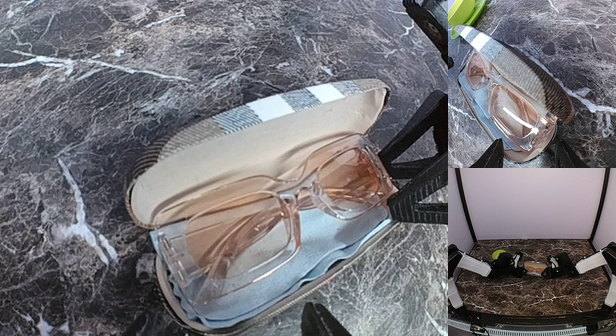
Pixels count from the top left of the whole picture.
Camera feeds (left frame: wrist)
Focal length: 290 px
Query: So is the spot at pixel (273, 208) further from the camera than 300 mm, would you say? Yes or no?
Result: no
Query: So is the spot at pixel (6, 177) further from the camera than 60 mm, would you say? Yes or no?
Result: yes
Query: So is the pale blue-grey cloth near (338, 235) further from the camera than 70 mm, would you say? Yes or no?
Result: yes
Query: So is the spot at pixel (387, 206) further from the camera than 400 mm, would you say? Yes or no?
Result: no
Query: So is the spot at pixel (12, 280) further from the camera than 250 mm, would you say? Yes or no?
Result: no
